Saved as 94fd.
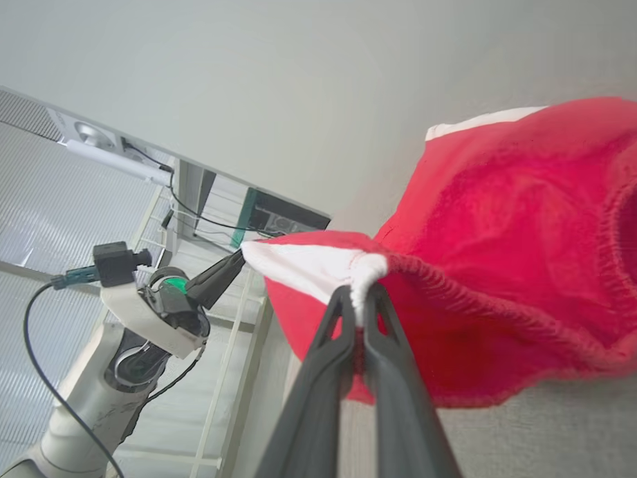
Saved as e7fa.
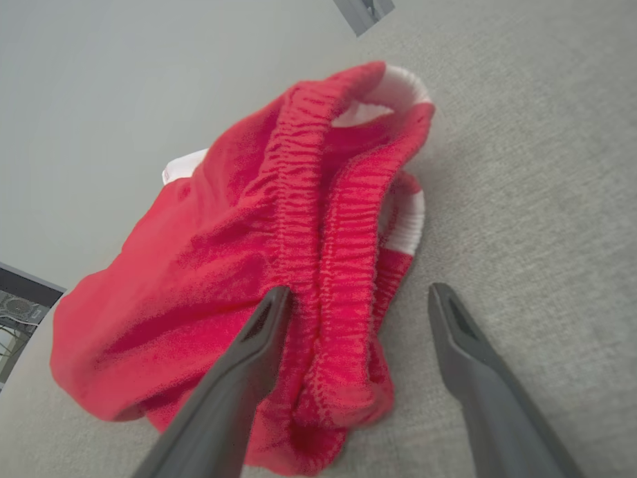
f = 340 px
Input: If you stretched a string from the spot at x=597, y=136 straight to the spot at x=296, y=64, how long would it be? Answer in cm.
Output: 55.8 cm
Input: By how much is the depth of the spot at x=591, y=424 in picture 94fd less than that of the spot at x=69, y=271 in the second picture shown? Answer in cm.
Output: 76.5 cm
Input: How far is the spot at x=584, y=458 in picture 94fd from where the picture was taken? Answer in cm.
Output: 14.5 cm
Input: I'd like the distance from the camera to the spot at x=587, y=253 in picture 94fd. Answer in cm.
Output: 15.8 cm
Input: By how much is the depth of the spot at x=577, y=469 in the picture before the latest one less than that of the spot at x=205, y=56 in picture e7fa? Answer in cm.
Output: 43.0 cm
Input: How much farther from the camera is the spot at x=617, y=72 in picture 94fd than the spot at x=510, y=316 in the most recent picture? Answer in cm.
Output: 14.4 cm
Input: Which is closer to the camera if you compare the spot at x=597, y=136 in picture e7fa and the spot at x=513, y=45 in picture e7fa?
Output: The spot at x=597, y=136 in picture e7fa
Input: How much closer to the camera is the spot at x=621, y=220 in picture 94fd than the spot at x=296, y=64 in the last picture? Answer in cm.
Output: 41.9 cm
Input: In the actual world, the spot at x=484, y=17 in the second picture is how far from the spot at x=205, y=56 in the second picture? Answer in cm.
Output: 51.6 cm
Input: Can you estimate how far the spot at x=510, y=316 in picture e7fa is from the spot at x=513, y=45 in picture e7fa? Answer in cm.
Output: 12.0 cm
